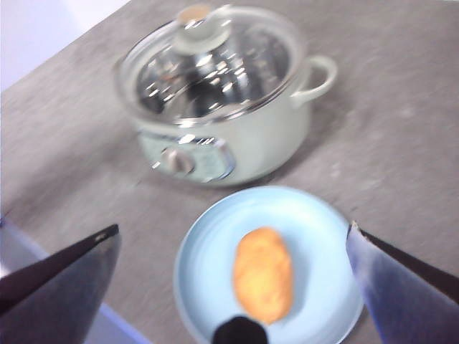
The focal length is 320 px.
Query: Of the statements the lid is nearer or the orange-brown potato is nearer, regarding closeness to the lens, which one holds?
Result: The orange-brown potato is nearer
Query: Someone mistakenly called the smaller of these two the bigger one. Which did they call bigger, the lid or the orange-brown potato?
Result: The orange-brown potato
Query: If the robot must push one through a tight opening, which is the safer choice, the orange-brown potato or the lid?
Result: The orange-brown potato
Query: If rows were numbered upward starting from the bottom edge, which of the orange-brown potato or the lid would be in a lower-numbered row?
Result: The orange-brown potato
